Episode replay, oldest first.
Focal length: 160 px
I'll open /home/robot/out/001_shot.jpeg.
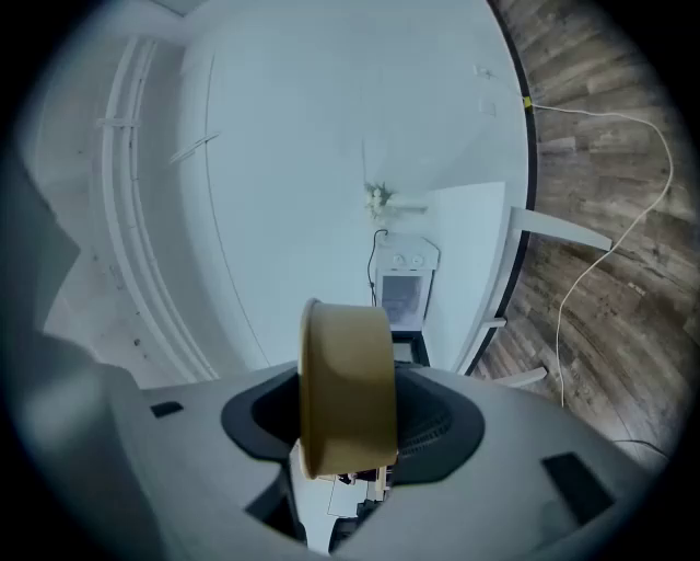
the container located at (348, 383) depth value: 7.8 centimetres
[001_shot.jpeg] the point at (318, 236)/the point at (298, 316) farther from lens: The point at (298, 316)
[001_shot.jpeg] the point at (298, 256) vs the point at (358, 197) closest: The point at (358, 197)
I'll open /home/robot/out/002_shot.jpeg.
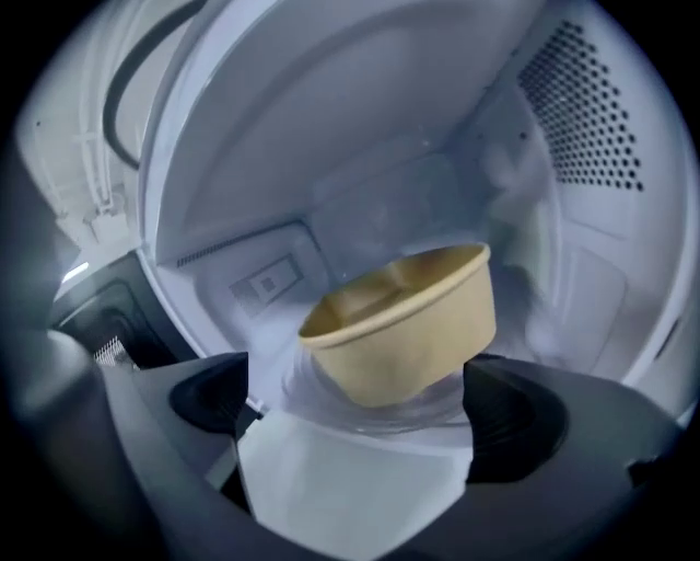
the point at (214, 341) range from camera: 14.5 centimetres
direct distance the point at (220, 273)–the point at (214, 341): 8.1 centimetres
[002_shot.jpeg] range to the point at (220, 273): 17.2 centimetres
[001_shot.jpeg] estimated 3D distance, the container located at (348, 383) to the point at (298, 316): 142.3 centimetres
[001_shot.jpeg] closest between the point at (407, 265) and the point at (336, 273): The point at (407, 265)
